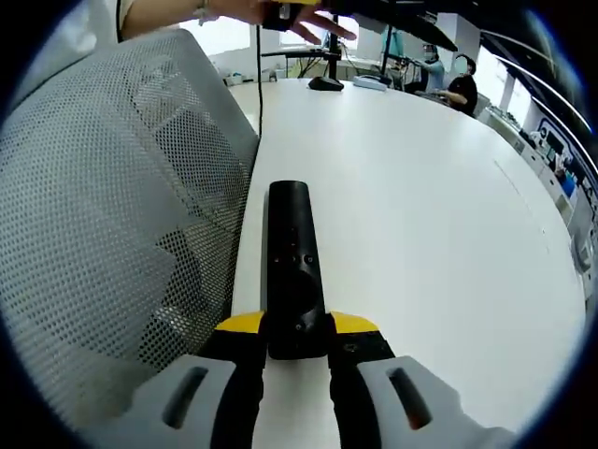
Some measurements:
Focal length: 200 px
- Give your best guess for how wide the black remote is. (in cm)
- 3.6 cm.
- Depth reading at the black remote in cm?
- 11.4 cm.
